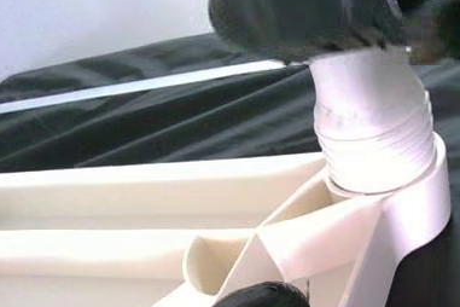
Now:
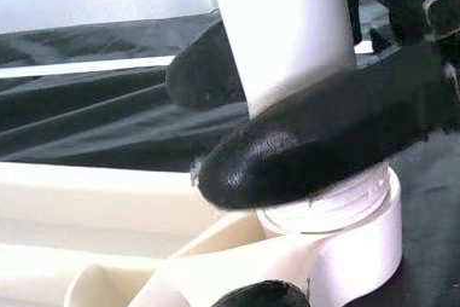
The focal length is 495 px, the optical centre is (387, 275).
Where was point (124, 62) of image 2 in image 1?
[221, 70]
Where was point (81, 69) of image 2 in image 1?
[183, 80]
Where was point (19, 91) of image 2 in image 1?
[133, 107]
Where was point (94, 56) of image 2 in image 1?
[194, 65]
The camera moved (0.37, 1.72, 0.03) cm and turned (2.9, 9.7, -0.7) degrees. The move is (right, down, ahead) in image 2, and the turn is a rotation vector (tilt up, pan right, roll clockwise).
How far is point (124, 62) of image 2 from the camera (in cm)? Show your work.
Match in image 1: (221, 70)
Lens distortion: small
Without the rotation = (221, 70) rotated by (-2.9, -9.7, 0.7) degrees = (128, 82)
Parallax in y = 82 − 62 = 20 px
Pixels from centre = 82 − 275 = -193 px
Depth = (focal length × move down − pixels from centre × move ahead) / parallax = (495 × 1.72 − (-193) × 0.03) / 20 = (851.4 − (-5.79)) / 20 = 857.19 / 20 = 42.9 cm
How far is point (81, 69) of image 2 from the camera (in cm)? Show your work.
Match in image 1: (183, 80)
Lens distortion: small
Without the rotation = (183, 80) rotated by (-2.9, -9.7, 0.7) degrees = (84, 89)
Parallax in y = 89 − 69 = 20 px
Pixels from centre = 89 − 275 = -186 px
Depth = (focal length × move down − pixels from centre × move ahead) / parallax = (495 × 1.72 − (-186) × 0.03) / 20 = (851.4 − (-5.58)) / 20 = 856.98 / 20 = 42.8 cm
